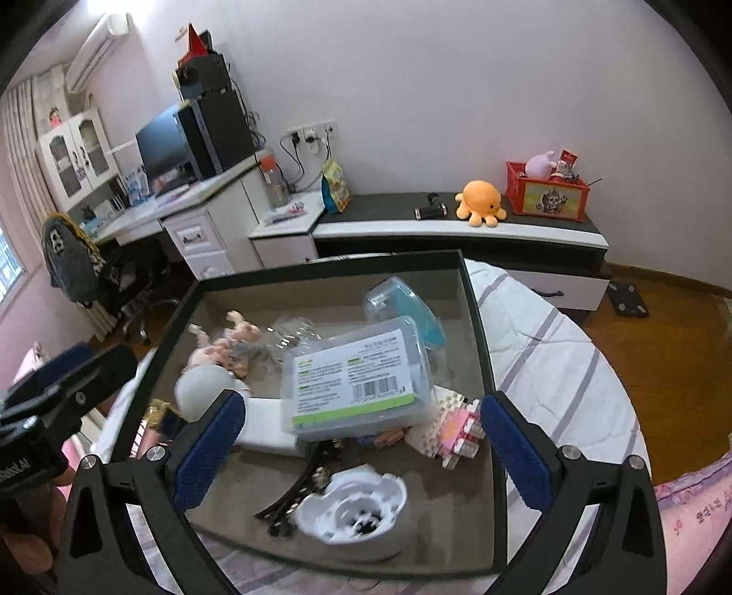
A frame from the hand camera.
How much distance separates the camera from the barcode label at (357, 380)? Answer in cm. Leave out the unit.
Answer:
15.2
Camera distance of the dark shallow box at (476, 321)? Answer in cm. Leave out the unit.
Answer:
17.9
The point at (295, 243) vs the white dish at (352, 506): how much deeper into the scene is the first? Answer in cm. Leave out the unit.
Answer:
98.6
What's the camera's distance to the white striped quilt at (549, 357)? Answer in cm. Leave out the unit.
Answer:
19.5
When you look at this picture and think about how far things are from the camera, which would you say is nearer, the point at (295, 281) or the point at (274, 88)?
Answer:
point at (295, 281)
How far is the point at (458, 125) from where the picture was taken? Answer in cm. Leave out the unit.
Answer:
92.7
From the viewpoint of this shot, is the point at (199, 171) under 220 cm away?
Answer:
Yes
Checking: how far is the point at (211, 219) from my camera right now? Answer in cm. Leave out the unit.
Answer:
92.1
